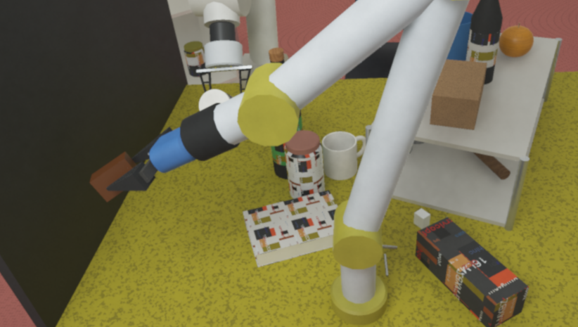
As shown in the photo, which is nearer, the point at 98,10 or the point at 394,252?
the point at 394,252

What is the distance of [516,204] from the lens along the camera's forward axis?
3.076 feet

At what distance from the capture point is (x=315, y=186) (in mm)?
1072

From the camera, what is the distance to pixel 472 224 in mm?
1001

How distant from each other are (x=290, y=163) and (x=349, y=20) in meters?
0.522

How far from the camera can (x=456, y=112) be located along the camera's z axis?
954 millimetres

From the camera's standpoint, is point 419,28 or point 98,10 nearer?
point 419,28

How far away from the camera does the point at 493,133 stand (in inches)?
37.35

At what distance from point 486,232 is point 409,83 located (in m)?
0.517

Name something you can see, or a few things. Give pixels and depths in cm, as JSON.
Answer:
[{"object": "jar", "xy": [304, 164], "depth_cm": 103.0}, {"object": "box", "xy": [471, 273], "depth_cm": 82.6}, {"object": "block", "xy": [422, 219], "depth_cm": 99.0}]

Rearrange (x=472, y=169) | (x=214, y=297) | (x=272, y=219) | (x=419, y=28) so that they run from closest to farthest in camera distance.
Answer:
(x=419, y=28) < (x=214, y=297) < (x=272, y=219) < (x=472, y=169)

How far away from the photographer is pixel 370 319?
2.742 ft

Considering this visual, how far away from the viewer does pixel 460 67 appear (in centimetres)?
102.3

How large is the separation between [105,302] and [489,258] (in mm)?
685

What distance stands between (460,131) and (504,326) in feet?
1.168

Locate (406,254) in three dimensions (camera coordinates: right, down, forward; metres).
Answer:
(0.221, 0.171, 0.958)

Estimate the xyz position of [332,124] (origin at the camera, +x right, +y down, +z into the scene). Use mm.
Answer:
(115, -101, 1331)

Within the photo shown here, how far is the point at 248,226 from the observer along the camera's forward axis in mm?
1012
